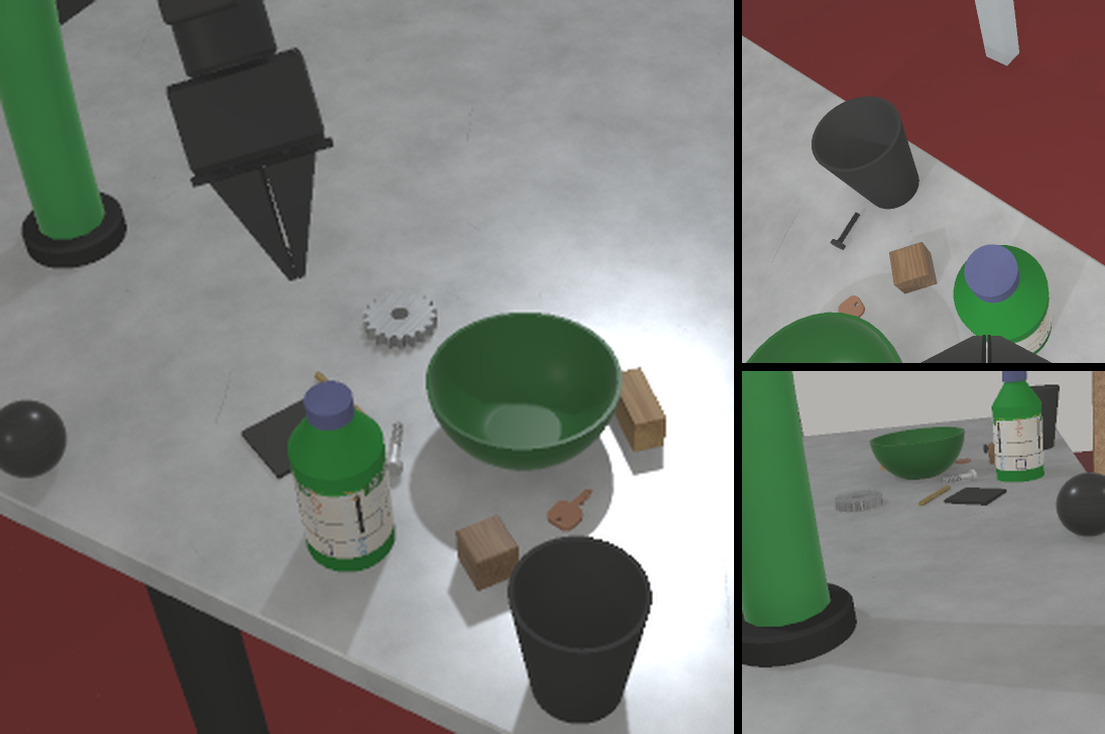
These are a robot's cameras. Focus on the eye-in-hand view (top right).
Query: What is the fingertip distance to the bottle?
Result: approximately 7 cm
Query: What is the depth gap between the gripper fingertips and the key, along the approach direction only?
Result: approximately 21 cm
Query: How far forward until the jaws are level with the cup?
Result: approximately 26 cm
